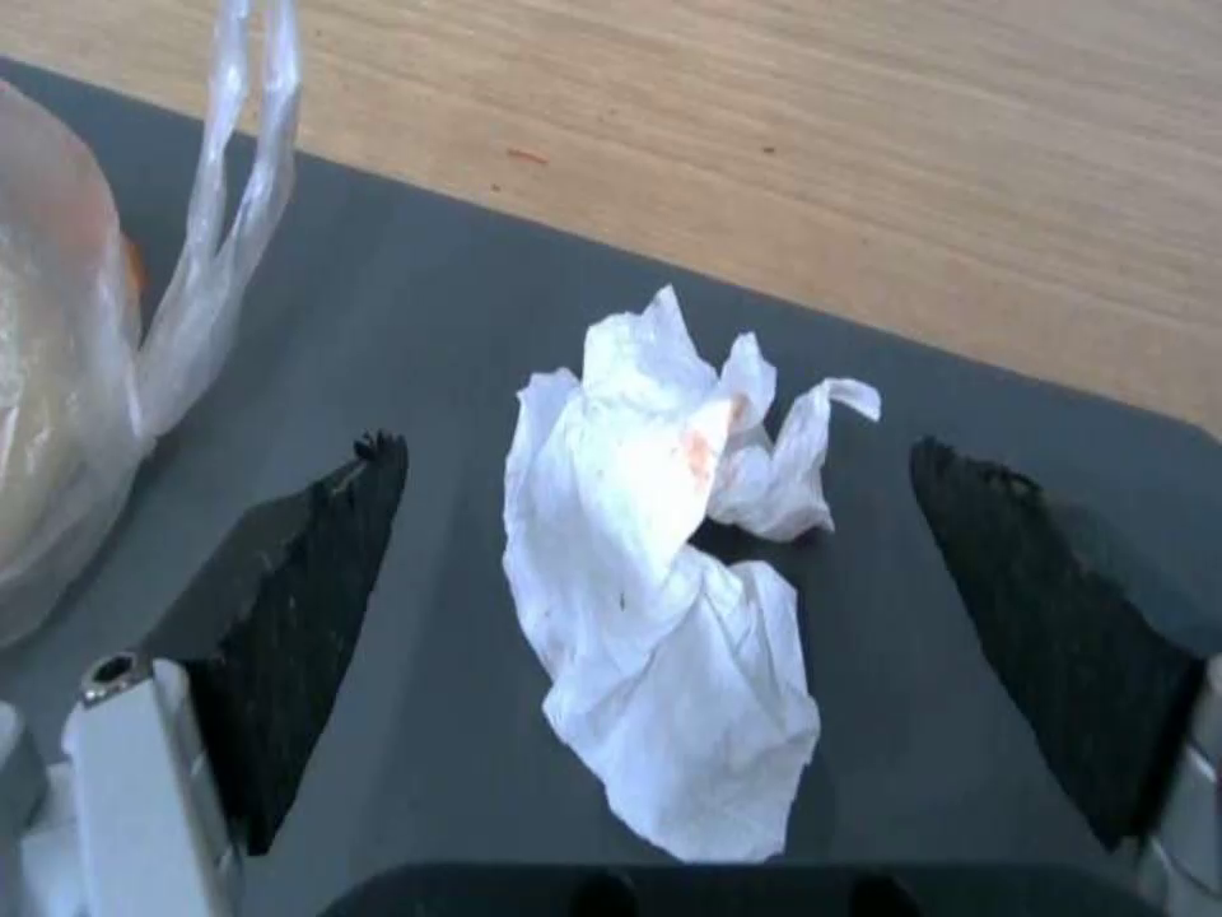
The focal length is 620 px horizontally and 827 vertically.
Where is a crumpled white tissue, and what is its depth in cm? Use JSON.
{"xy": [668, 599], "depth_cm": 11.1}
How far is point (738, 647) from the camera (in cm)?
10.7
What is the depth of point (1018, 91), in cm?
23.2
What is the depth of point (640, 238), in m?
0.18
